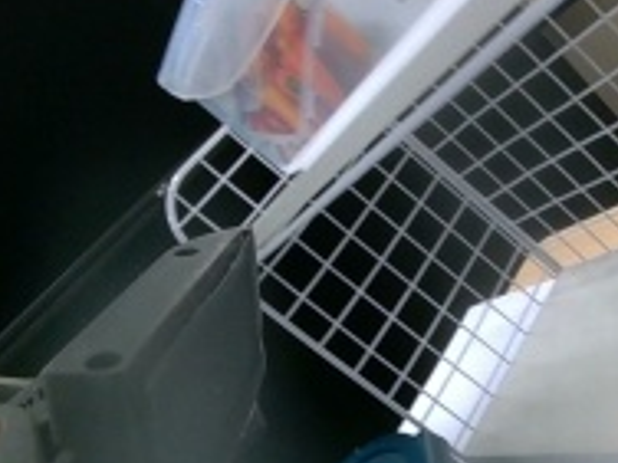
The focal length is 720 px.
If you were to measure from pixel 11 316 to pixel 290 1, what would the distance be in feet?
4.033

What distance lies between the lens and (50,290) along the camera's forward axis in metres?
1.364

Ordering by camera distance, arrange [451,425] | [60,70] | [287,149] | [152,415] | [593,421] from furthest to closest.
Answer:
[60,70], [451,425], [593,421], [287,149], [152,415]

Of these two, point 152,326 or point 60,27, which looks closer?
point 152,326

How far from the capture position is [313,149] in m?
0.274

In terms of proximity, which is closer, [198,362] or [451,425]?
[198,362]

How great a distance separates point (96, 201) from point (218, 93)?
121.8 cm

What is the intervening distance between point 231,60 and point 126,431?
208 mm

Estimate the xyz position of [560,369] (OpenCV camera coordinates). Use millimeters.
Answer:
(144, 80, 393)

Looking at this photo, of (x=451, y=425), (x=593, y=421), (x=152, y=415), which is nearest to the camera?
(x=152, y=415)

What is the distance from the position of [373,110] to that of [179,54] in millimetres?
87

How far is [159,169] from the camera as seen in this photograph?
1.519 metres

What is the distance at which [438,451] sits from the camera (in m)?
0.350

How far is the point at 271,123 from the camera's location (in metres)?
0.288

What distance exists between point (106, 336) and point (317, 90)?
18.6 cm

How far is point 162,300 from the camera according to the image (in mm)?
84

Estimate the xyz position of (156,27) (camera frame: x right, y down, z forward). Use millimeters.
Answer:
(-312, -432, 1595)

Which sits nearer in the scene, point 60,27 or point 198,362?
point 198,362

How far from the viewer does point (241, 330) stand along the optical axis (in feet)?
0.315

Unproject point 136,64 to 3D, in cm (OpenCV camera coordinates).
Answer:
(-34.4, -34.6, 156.1)

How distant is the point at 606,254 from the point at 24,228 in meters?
1.172

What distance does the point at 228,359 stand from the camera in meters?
0.092

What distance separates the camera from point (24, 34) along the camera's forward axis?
4.898ft
